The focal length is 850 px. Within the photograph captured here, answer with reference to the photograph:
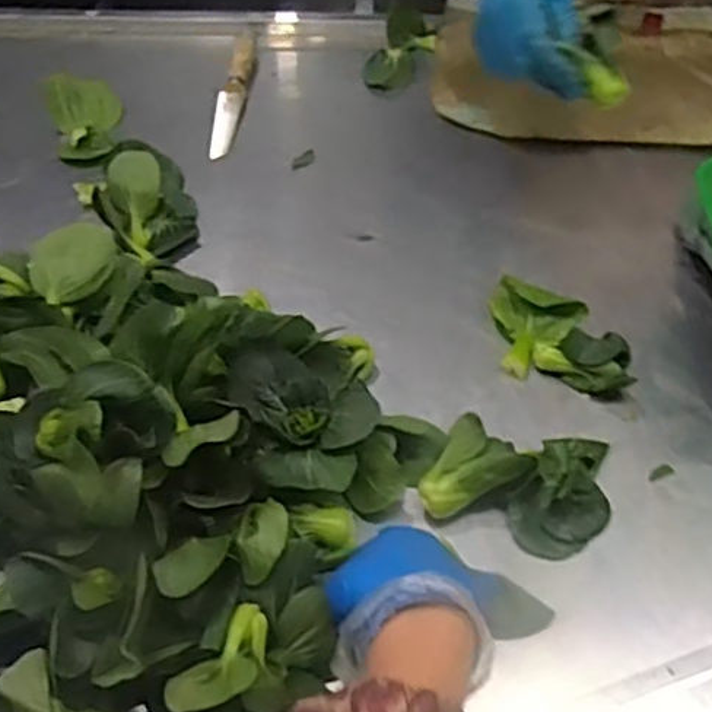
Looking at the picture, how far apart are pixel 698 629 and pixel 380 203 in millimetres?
473

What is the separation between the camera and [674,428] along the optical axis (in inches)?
25.65

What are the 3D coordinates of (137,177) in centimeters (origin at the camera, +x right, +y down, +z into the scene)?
(-19.4, -15.9, 75.9)

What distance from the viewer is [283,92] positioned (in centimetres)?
92.7

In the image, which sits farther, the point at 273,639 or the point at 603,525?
the point at 603,525

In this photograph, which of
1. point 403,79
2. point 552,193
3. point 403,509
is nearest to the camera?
point 403,509

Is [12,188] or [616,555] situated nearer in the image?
[616,555]

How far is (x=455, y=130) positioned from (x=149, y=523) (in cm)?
55.7

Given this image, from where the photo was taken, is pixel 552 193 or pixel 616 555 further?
pixel 552 193

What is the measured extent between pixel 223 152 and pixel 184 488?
0.46 meters

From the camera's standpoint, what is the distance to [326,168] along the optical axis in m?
0.85

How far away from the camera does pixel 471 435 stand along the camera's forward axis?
0.62 metres

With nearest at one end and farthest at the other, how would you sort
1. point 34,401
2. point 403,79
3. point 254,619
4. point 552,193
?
point 254,619, point 34,401, point 552,193, point 403,79

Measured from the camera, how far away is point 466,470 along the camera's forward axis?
59.4 cm

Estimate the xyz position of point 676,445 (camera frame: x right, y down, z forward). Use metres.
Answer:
(0.245, 0.069, 0.641)

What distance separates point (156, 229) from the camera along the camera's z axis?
0.76m

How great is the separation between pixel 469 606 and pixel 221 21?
81.1cm

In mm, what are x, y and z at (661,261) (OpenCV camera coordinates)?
(281, -86, 772)

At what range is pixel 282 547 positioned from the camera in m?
0.51

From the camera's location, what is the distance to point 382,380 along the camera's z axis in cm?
68.5

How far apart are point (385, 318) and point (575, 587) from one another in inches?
11.01

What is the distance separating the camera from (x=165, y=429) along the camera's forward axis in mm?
523

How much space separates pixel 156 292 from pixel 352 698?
13.94 inches
